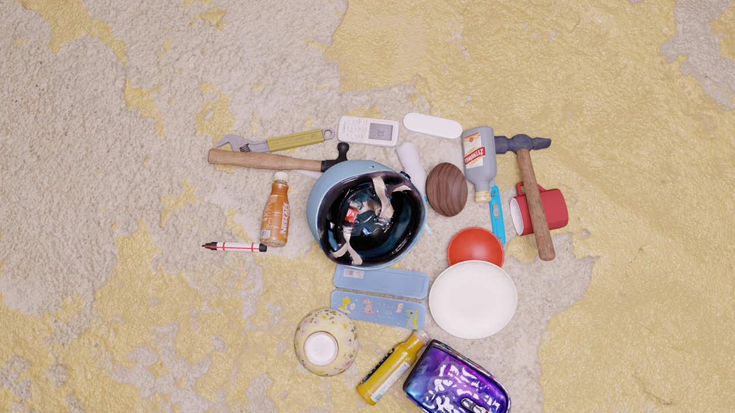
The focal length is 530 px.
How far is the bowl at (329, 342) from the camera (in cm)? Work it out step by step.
Edges: (325, 308), (325, 376)
Actual size ≈ 14.3 cm
Size in the image = 376 − 308 = 68 px
Distance from the camera = focal length × actual size / size in the image = 530 × 14.3 / 68 = 111.5 cm
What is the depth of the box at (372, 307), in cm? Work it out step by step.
Edges: (331, 293), (426, 307)
Actual size ≈ 20.5 cm
Size in the image = √((426 − 331)² + (307 − 293)²) = 96 px
Distance from the camera = focal length × actual size / size in the image = 530 × 20.5 / 96 = 113.2 cm
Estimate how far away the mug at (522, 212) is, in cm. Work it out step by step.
Edges: (510, 207), (567, 207)
Actual size ≈ 12.4 cm
Size in the image = 567 − 510 = 57 px
Distance from the camera = focal length × actual size / size in the image = 530 × 12.4 / 57 = 115.3 cm
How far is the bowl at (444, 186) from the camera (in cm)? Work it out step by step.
Edges: (446, 162), (446, 216)
Actual size ≈ 11.9 cm
Size in the image = 216 − 162 = 54 px
Distance from the camera = focal length × actual size / size in the image = 530 × 11.9 / 54 = 116.8 cm
